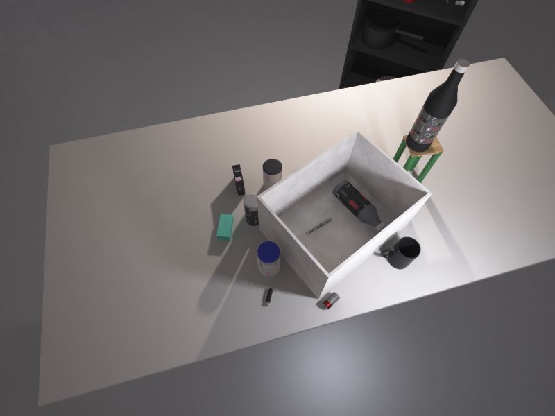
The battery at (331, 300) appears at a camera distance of 103.2 cm.
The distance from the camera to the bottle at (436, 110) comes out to 93.1 cm.
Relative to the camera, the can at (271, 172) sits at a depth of 113.0 cm.
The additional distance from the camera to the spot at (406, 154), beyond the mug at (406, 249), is 21.0 cm.
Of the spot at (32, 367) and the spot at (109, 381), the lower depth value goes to the spot at (109, 381).
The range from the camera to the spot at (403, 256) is 102.5 cm.
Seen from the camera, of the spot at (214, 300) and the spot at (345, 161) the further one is the spot at (345, 161).
